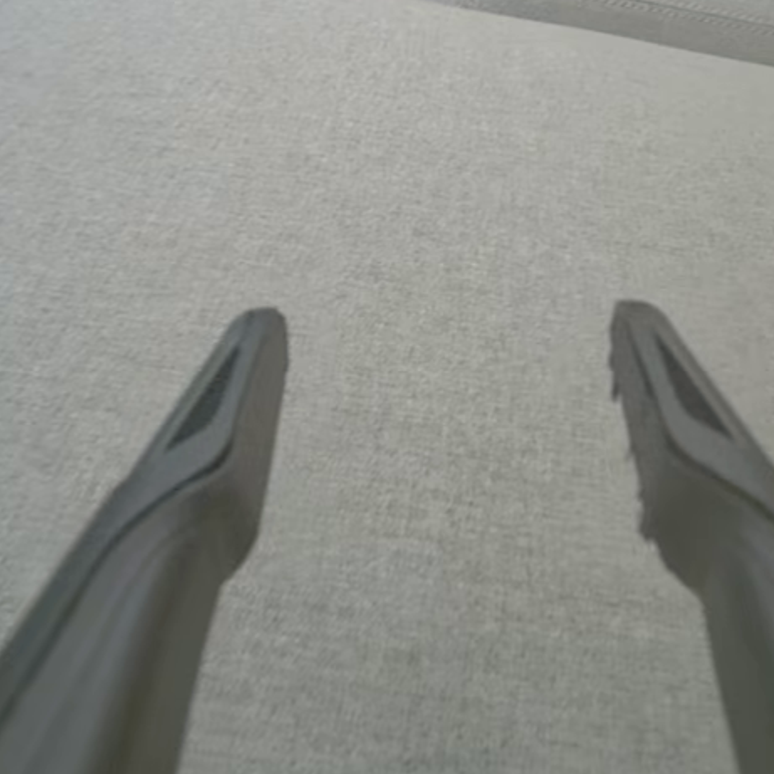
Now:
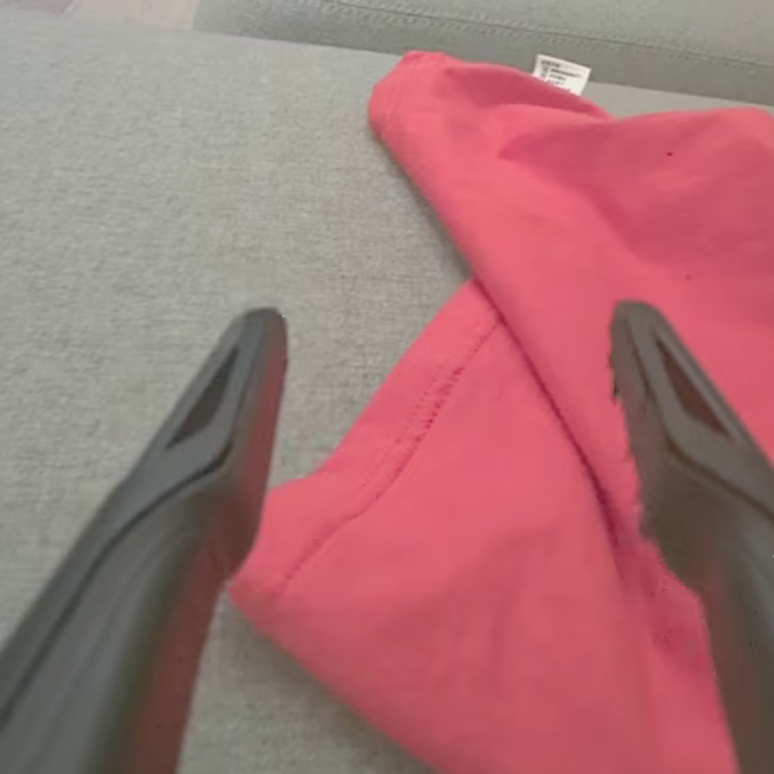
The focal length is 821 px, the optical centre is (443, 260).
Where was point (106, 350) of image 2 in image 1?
[411, 286]
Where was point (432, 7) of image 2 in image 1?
out of view
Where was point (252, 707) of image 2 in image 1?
[570, 621]
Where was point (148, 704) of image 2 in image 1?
on the gripper
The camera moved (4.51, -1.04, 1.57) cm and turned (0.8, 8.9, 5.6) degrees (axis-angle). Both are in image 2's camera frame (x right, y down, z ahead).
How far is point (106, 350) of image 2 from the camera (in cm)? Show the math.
Same point in image 1: (411, 286)
Lens distortion: small
Without the rotation = (411, 286) rotated by (-0.8, -8.9, -5.6) degrees = (285, 307)
Shift in x = 285 - 106 = 179 px
Pixels from centre = 285 - 443 = -158 px
Depth = (focal length * move right - pixels from centre * move ahead) / shift = (821 * 4.51 - (-158) * 1.57) / 179 = (3702.71 - (-248.06)) / 179 = 3950.77 / 179 = 22.1 cm
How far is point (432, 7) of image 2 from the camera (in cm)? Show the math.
Same point in image 1: out of view, so can't triangulate
Depth: about 58.4 cm
